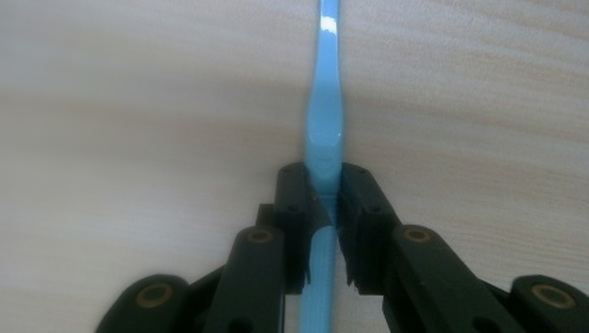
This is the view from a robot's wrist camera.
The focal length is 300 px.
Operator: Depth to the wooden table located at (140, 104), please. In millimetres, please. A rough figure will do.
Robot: 111
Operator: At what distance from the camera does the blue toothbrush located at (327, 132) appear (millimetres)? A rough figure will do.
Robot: 90
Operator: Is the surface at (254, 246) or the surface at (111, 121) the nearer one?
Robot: surface at (254, 246)
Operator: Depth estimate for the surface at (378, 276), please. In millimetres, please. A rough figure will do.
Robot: 79
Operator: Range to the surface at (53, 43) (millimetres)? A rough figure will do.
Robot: 106
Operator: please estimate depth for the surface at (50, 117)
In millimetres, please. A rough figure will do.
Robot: 114
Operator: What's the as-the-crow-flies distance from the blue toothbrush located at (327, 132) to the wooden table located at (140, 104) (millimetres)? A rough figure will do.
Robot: 70
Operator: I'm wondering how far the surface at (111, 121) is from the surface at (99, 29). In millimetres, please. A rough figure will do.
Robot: 32
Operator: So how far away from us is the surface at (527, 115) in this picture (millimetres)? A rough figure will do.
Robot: 104
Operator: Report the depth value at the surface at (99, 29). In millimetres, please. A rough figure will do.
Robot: 104
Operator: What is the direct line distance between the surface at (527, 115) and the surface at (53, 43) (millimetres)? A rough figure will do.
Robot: 168
